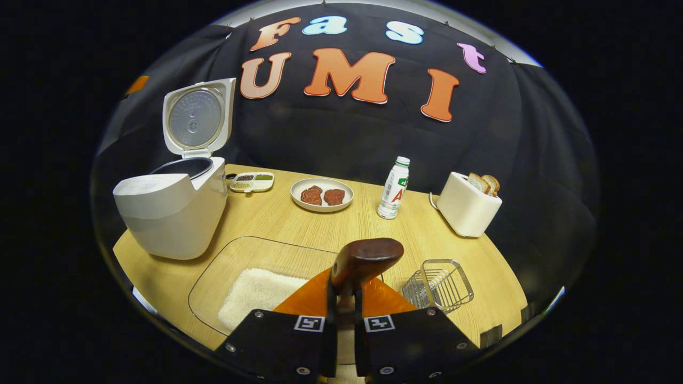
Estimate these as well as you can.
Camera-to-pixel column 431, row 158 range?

roughly 68.9 centimeters

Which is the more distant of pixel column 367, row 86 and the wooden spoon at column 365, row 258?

pixel column 367, row 86

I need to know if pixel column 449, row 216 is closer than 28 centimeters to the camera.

no

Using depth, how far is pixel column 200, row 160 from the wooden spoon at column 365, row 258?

roughly 47.9 centimeters

